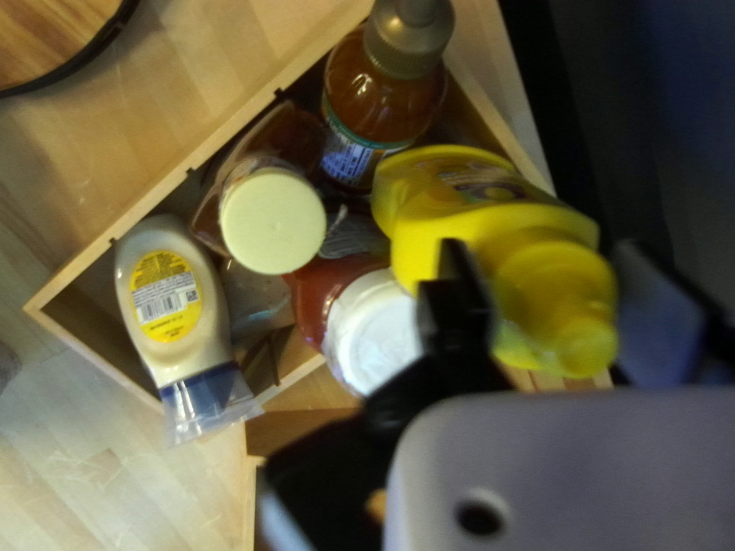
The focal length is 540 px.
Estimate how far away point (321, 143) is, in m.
0.259
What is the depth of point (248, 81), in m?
0.359
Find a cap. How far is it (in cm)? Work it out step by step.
Position in the image: (409, 23)
Edges: (364, 39), (448, 39)
Size in the image = 448 - 364 = 84 px
Physical size ≈ 3.2 cm
Depth = focal length · physical size / size in the image = 540 · 3.2 / 84 = 20.6 cm
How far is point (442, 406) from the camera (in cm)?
8.0
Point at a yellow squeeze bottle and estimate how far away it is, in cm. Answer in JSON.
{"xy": [454, 192], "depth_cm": 18.7}
